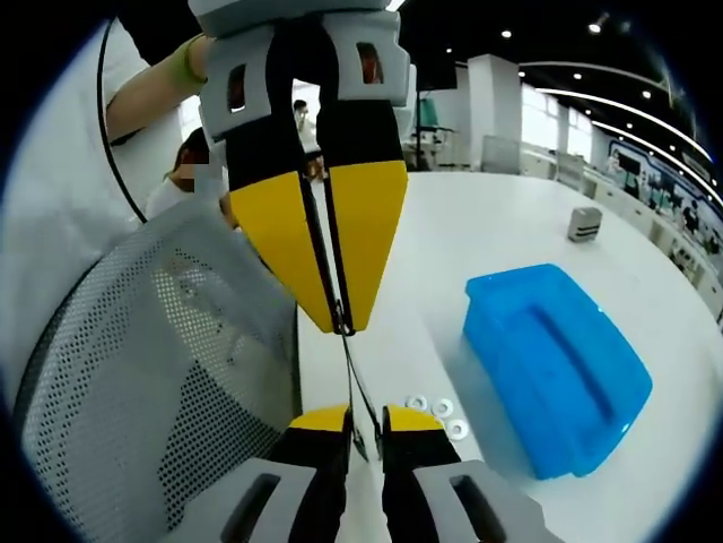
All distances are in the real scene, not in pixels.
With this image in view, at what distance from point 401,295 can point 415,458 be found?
194 mm

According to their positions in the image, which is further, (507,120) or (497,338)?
(507,120)

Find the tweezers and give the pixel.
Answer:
(351,367)

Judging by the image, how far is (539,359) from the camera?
16.2 cm

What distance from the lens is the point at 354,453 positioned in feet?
0.429

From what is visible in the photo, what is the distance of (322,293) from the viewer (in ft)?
0.201

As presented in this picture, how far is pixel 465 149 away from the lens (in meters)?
3.654

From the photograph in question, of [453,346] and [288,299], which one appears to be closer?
[453,346]

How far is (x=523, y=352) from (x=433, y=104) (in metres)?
1.854

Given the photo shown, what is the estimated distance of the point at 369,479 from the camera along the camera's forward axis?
116 mm

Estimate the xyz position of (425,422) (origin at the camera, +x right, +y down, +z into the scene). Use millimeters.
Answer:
(25, 53, 84)

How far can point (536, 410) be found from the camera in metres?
0.103

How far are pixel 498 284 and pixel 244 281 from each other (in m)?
0.227

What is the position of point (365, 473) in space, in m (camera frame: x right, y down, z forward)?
(0.001, 0.115, 0.119)

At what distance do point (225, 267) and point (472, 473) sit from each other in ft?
0.720

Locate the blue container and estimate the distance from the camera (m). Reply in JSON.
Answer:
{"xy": [554, 362], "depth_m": 0.156}

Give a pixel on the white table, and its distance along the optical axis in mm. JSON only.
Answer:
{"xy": [452, 250], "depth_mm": 311}

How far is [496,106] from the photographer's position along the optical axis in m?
2.426

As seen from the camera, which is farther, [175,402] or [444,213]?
[444,213]

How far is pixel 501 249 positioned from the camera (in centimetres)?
30.9
